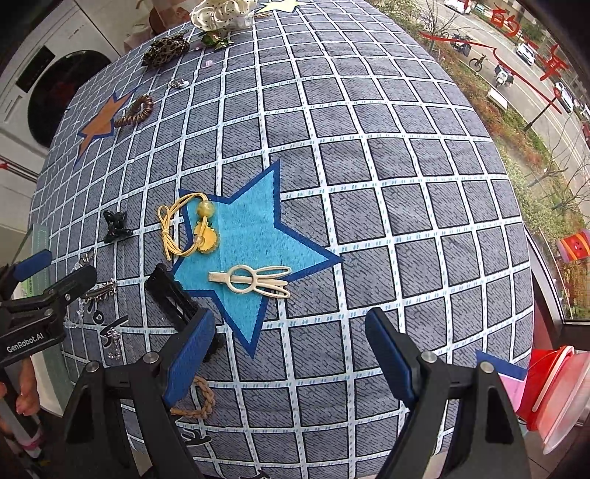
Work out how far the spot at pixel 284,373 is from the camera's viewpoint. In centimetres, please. 13.9 centimetres
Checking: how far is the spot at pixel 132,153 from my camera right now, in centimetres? 19.2 centimetres
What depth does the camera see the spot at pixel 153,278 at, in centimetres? 15.5 centimetres
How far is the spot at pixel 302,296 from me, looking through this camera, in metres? 0.147 metres
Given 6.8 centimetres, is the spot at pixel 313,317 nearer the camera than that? No
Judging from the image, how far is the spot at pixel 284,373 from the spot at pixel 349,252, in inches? 3.7 inches
